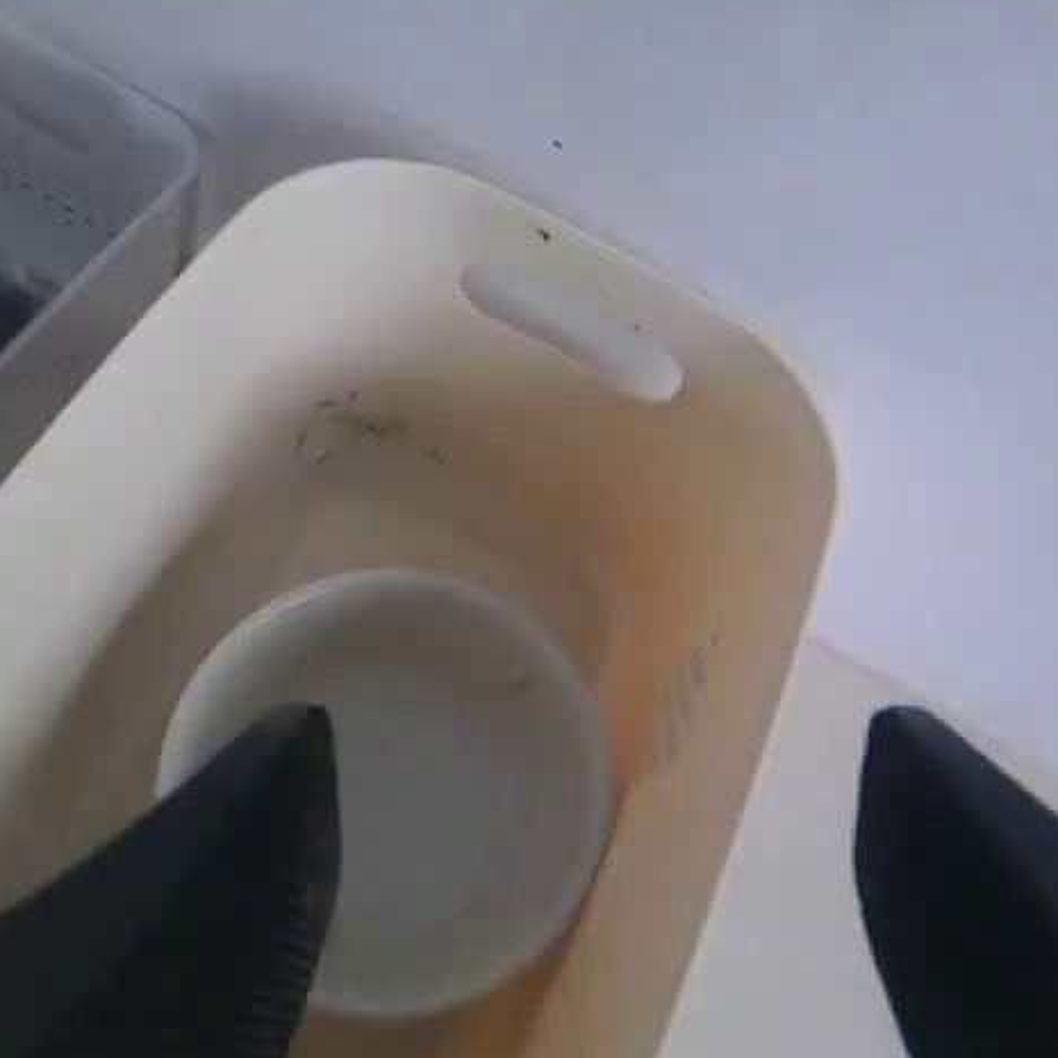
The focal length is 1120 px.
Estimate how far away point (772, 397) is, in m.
0.327
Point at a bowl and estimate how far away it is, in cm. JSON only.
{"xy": [417, 745], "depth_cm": 37.1}
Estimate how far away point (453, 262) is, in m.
0.340
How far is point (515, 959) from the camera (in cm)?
32.0
